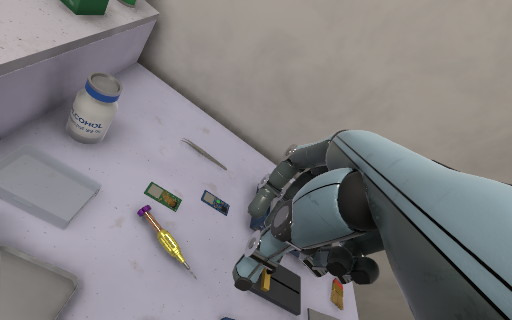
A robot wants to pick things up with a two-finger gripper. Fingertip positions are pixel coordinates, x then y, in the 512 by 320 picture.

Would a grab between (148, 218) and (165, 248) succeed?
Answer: No

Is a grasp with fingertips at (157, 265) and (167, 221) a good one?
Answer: Yes

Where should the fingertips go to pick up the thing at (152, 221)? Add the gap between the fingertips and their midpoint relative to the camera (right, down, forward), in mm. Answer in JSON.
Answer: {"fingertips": [[155, 251], [174, 236]], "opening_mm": 38, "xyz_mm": [-133, 122, 377]}

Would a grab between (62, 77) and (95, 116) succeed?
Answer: No

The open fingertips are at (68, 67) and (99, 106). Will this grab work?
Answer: No

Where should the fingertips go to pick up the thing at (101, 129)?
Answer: [[71, 89], [122, 110]]

